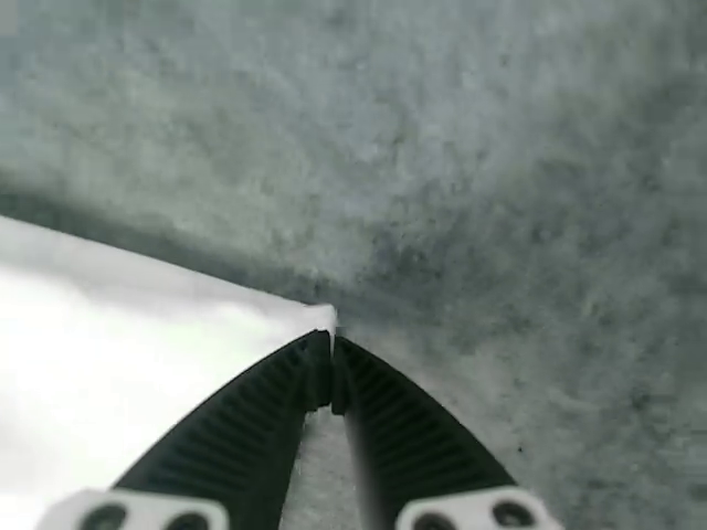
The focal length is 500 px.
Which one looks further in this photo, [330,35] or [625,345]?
[625,345]

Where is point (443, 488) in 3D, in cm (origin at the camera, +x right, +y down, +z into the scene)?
(1.3, 3.6, 8.1)

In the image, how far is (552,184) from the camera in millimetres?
123

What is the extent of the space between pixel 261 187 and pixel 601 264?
90mm

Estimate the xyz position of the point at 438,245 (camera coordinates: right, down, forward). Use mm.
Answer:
(19, -5, 129)

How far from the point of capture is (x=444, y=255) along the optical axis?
0.425 ft

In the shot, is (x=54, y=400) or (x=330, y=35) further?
(x=54, y=400)

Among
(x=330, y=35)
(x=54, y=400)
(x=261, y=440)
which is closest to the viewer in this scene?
(x=261, y=440)

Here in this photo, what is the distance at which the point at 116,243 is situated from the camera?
128 mm

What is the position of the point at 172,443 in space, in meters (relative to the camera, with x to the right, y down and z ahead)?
(-0.034, 0.031, 0.088)

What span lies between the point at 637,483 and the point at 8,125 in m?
0.200

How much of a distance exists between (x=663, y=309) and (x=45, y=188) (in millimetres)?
162

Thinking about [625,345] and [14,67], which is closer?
[14,67]

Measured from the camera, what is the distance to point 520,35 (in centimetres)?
11.1

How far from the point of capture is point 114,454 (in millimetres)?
141

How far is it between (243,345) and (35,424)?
6.5cm

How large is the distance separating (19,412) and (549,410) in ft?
0.488

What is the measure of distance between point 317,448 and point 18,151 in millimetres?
112

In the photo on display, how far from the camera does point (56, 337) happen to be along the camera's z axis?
5.04 inches

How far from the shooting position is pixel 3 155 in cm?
12.1

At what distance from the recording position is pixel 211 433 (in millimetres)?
91

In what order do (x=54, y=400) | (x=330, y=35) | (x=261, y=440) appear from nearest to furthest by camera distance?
(x=261, y=440)
(x=330, y=35)
(x=54, y=400)

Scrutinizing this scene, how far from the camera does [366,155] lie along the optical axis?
0.121m
